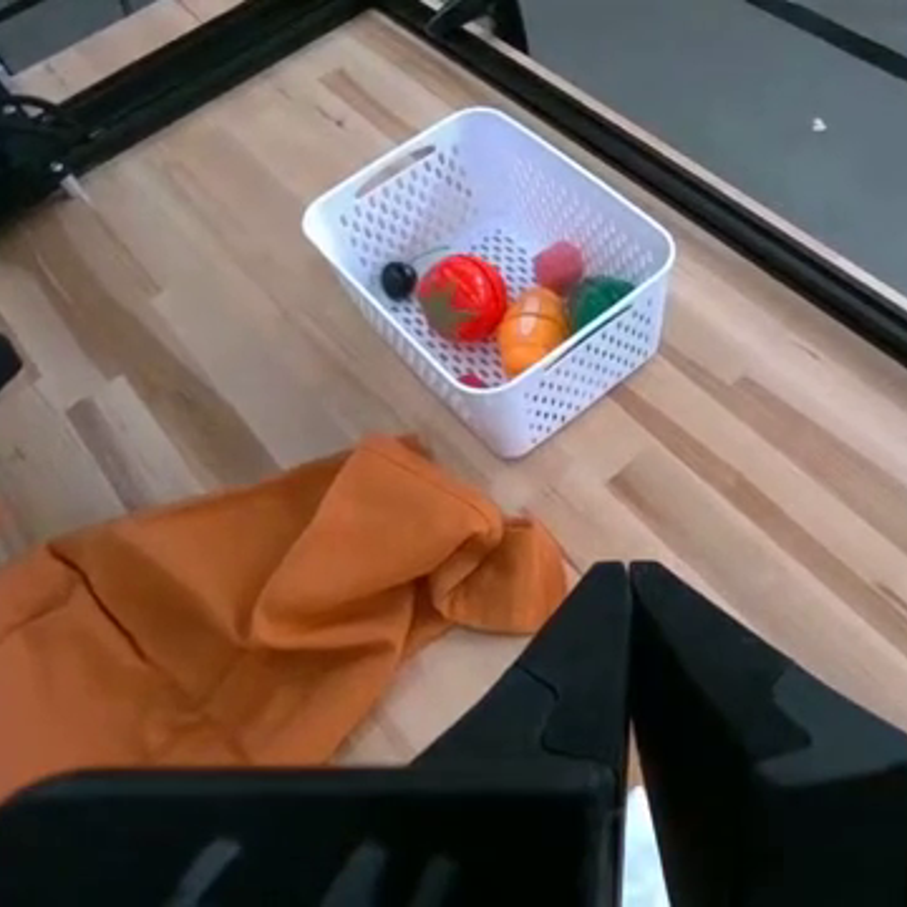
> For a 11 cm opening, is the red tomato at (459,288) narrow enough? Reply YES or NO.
YES
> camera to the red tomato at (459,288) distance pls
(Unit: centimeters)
49.2 cm
